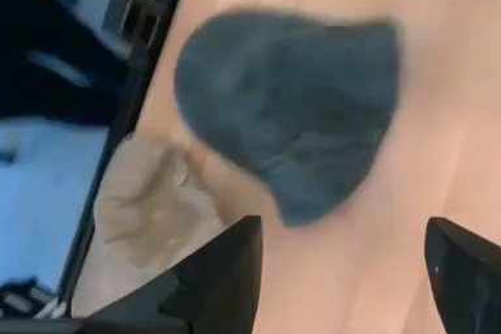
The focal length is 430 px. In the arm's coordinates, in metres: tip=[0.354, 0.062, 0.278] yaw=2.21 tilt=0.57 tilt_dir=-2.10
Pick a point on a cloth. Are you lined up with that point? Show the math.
Cloth: pixel (286, 77)
Spot straight below the gripper: (392, 247)
Gap right in the picture: about -0.084 m
Gap up in the picture: about 0.150 m
Picture right, in the arm's axes = (cos(yaw), sin(yaw)) = (cos(2.21), sin(2.21)) = (-0.597, 0.803)
Picture up, in the arm's axes = (-sin(yaw), cos(yaw)) = (-0.803, -0.597)
Move = gap right * picture right + gap up * picture up = -0.084 * (-0.597, 0.803) + 0.150 * (-0.803, -0.597) = (-0.070, -0.157) m
Goal = tip + move = (0.354, 0.062) + (-0.070, -0.157) = (0.284, -0.095) m
Length of the move = sqrt((-0.070)^2 + (-0.157)^2) = 0.172 m
Lined up (within 0.02 m)? 0.172 >= 0.02, so no
